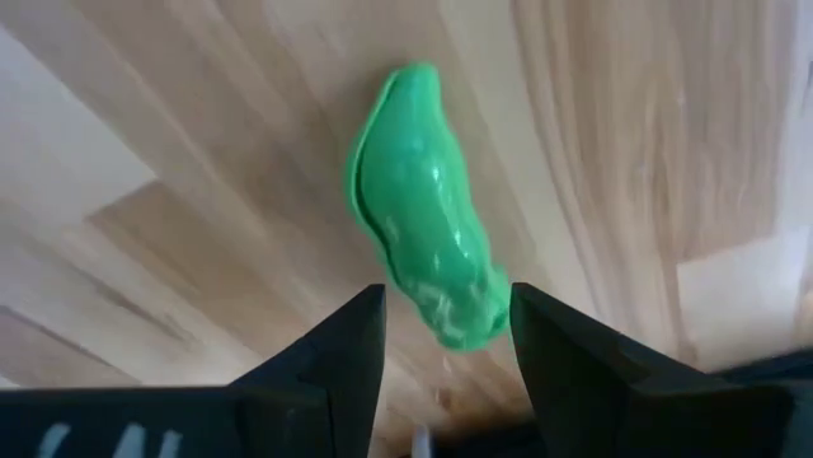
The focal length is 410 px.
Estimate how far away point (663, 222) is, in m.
0.148
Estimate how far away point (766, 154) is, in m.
0.132
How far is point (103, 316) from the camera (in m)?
0.153
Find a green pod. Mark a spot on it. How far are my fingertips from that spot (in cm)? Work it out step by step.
Where the fingertips would meet: pixel (452, 302), depth ≈ 10.9 cm
Green pod: pixel (404, 178), depth ≈ 9.8 cm
Ahead = object depth - fingertip depth = 9.8 - 10.9 = -1.1 cm
Right of the fingertips ≈ -1.2 cm
Down from the fingertips ≈ -3.1 cm
Distance = sqrt(ahead^2 + right^2 + down^2) = sqrt((-1.1)^2 + (-1.2)^2 + (-3.1)^2) = 3.5 cm
